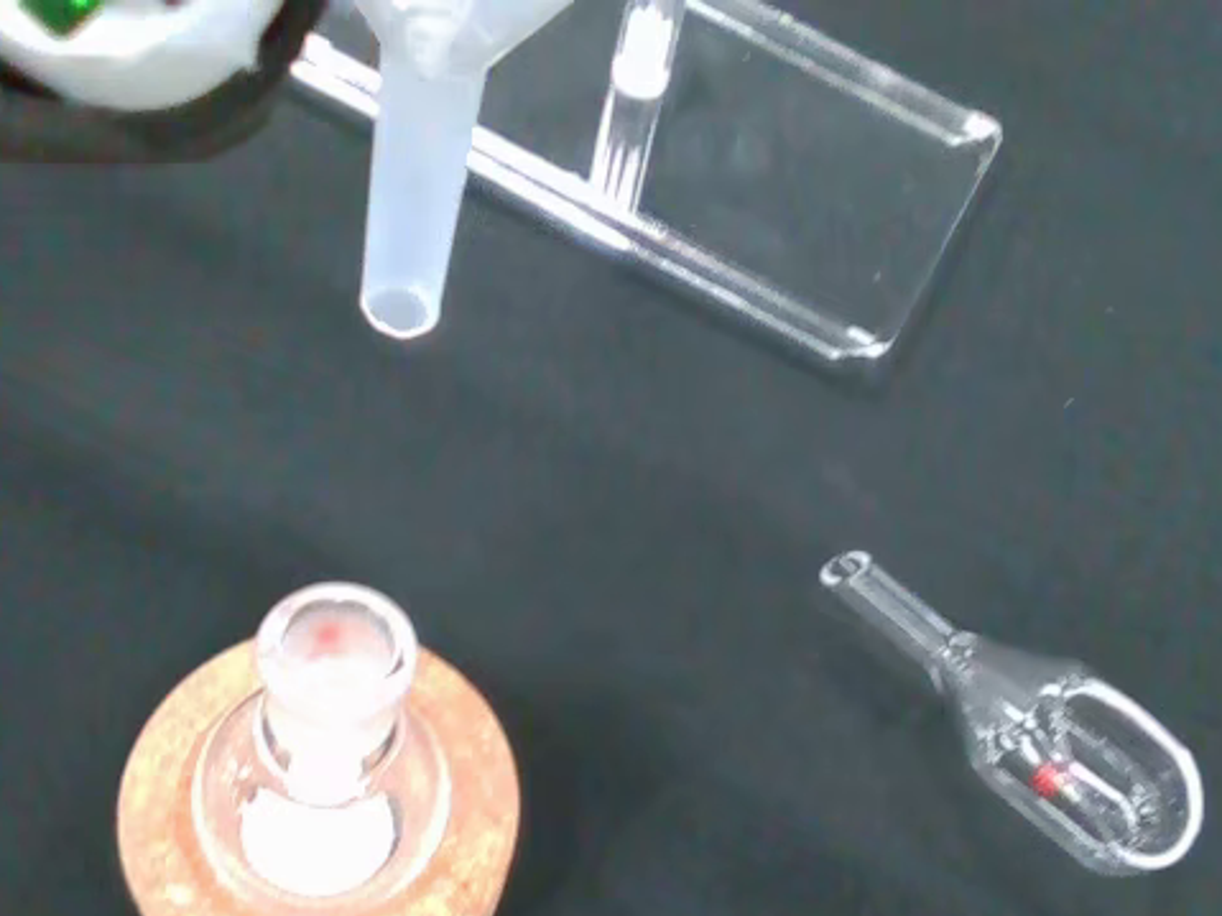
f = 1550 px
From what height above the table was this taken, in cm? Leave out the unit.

33.8

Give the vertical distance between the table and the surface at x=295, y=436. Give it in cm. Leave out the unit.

0.0

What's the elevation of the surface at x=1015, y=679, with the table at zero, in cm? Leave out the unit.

1.6

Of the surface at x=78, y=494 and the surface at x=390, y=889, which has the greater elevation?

surface at x=390, y=889

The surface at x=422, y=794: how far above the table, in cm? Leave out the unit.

3.3

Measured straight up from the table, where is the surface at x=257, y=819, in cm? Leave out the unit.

3.5

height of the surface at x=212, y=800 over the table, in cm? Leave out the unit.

3.5

